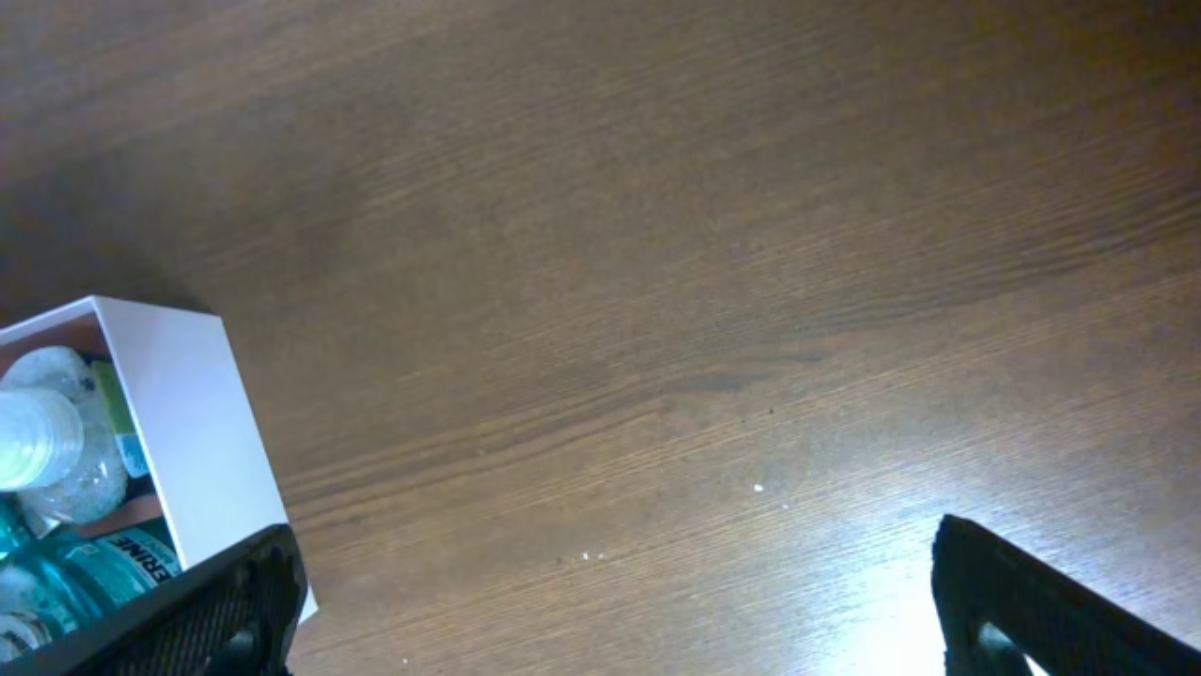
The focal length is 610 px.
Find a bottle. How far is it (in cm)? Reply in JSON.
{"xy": [72, 453], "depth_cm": 26.0}
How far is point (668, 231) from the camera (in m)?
0.369
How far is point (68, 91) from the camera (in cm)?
39.2
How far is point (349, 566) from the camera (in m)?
0.360
